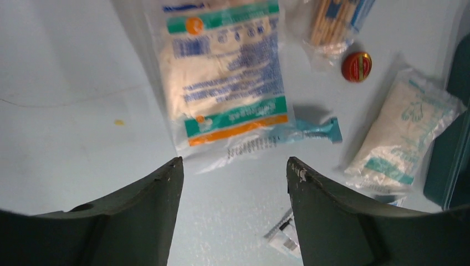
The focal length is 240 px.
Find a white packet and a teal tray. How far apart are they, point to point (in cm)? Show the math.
White packet: at (420, 110), depth ~ 22.3 cm
Teal tray: at (448, 180), depth ~ 27.2 cm
Offset in the image plane ~ 10.3 cm
Depth offset = 27.2 - 22.3 = 4.9 cm
Distance = sqrt(offset in the image plane**2 + depth offset**2) = sqrt(10.3**2 + 4.9**2) = 11.4 cm
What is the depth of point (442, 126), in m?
0.240
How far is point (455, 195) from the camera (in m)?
0.312
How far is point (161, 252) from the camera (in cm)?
10.5
